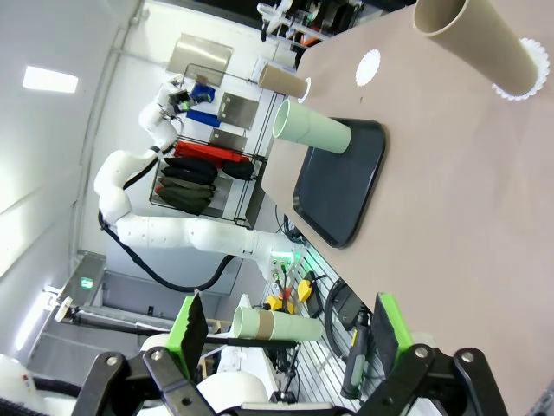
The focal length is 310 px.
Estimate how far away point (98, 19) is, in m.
2.697
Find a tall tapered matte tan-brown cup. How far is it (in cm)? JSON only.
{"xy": [275, 80], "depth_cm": 96.6}
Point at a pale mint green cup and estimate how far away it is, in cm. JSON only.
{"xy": [299, 125], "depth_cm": 61.2}
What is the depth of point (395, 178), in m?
0.504
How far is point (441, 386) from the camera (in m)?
0.082
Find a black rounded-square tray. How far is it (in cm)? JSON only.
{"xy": [335, 184], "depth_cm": 69.3}
